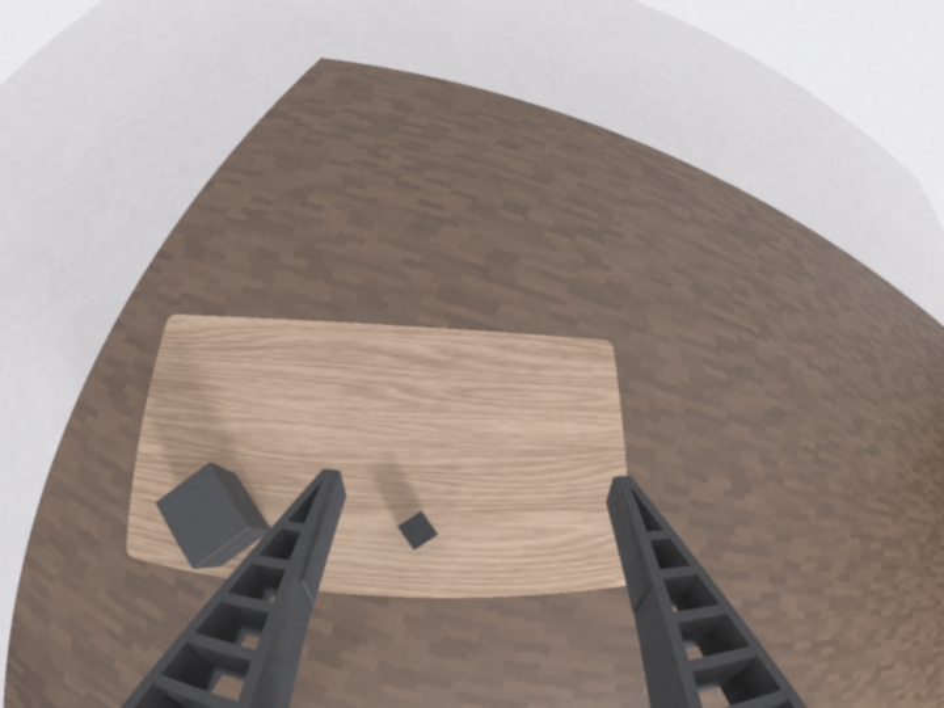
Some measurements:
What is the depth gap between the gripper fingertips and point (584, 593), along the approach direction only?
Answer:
10.8 centimetres in the pointing direction.
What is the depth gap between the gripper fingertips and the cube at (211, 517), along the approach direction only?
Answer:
8.4 centimetres in the pointing direction.
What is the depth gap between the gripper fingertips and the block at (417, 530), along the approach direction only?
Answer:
12.5 centimetres in the pointing direction.
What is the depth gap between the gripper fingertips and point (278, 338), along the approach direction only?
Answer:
25.3 centimetres in the pointing direction.
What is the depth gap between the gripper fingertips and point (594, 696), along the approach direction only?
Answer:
3.0 centimetres in the pointing direction.
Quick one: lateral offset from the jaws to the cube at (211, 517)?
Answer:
I'd say 18.7 centimetres to the left.
